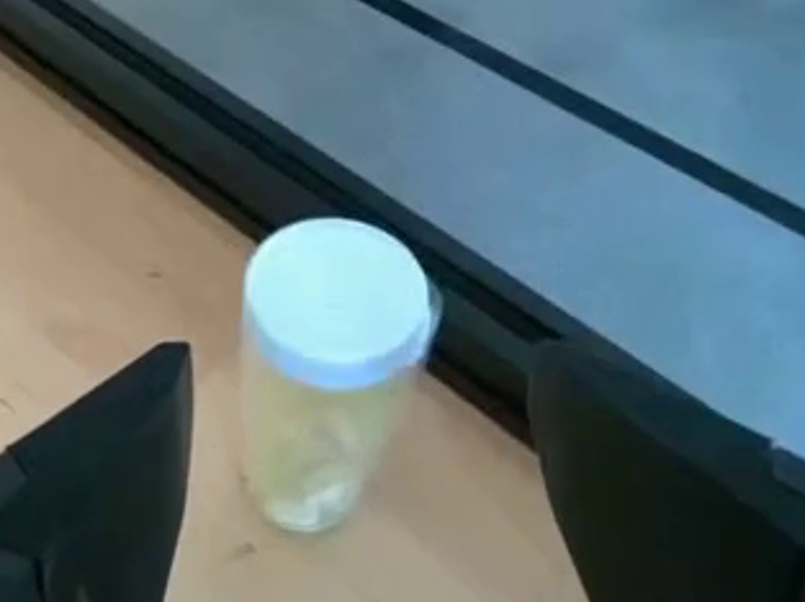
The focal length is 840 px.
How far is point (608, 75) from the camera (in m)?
1.672
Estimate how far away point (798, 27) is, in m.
1.870
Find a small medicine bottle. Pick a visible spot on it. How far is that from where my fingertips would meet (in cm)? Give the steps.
Where the fingertips would meet: pixel (379, 378), depth ≈ 10.9 cm
Small medicine bottle: pixel (330, 400), depth ≈ 12.0 cm
Forward = object depth - fingertip depth = 12.0 - 10.9 = 1.1 cm
Right of the fingertips ≈ -0.6 cm
Down from the fingertips ≈ 0.5 cm
Total distance = √(forward² + right² + down²) = √(1.1² + (-0.6)² + 0.5²) = 1.3 cm
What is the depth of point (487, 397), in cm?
17.7
